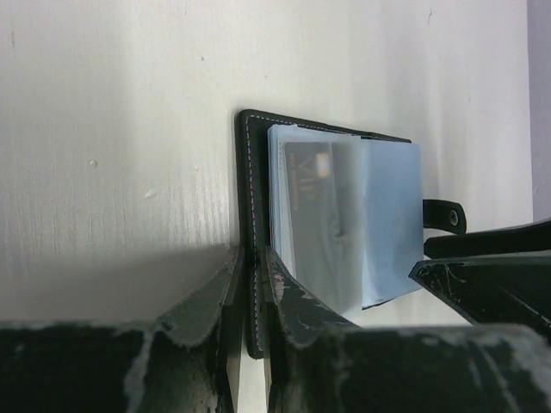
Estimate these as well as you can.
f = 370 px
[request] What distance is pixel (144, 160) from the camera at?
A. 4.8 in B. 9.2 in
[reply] A
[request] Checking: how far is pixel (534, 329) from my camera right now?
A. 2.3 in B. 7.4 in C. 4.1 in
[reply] B
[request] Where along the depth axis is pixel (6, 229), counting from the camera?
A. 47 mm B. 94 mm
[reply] B
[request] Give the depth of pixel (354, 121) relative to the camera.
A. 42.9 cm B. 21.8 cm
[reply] B
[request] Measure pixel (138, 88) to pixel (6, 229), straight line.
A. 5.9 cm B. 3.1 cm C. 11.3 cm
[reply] A
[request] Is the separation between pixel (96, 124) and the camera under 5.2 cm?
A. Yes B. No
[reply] B
